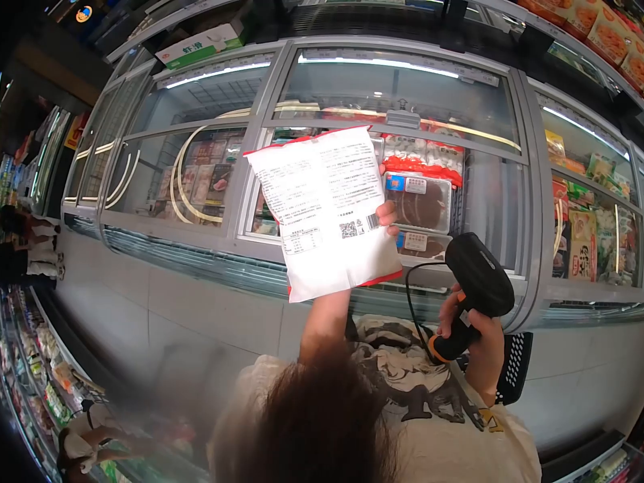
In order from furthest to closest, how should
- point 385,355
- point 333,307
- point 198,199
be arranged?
point 198,199
point 333,307
point 385,355

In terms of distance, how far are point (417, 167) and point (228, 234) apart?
675 millimetres

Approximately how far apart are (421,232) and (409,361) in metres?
0.481

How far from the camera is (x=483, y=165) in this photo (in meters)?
0.644

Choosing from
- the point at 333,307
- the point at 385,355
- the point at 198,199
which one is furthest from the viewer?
the point at 198,199

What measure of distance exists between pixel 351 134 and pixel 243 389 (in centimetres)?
36.0

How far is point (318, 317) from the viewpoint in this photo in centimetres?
37.3

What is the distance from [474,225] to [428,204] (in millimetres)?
167

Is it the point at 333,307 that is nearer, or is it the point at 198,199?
the point at 333,307

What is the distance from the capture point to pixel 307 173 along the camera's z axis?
27.7 centimetres

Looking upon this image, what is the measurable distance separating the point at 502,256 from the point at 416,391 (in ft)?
1.533

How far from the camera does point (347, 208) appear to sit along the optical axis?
0.960 feet

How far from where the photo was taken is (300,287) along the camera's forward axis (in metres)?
0.327

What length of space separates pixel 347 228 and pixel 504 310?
0.680 feet

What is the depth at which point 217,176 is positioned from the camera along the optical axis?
2.900 ft

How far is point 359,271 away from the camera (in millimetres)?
316

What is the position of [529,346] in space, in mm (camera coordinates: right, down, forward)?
(846, 441, 685)

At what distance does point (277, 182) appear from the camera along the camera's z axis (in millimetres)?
279

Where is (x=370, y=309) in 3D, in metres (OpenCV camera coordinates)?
(0.115, 0.165, 0.575)

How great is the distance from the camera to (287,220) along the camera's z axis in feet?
0.939

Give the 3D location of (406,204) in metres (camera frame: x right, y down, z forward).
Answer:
(0.262, -0.115, 0.733)
